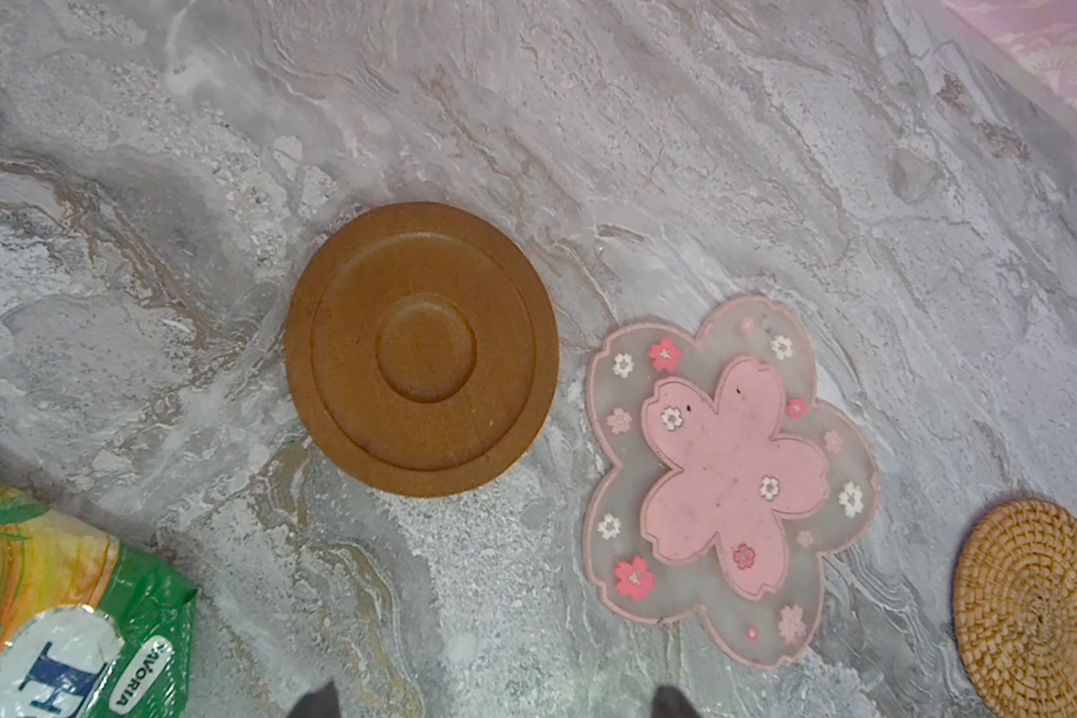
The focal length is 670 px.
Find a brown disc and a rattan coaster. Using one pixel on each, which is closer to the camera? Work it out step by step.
Brown disc: pixel (418, 331), depth ≈ 26.5 cm
Rattan coaster: pixel (1038, 611), depth ≈ 33.4 cm
Depths: 26.5 < 33.4
Answer: brown disc
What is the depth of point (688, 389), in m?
0.301
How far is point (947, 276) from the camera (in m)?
0.357
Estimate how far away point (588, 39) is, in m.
0.316
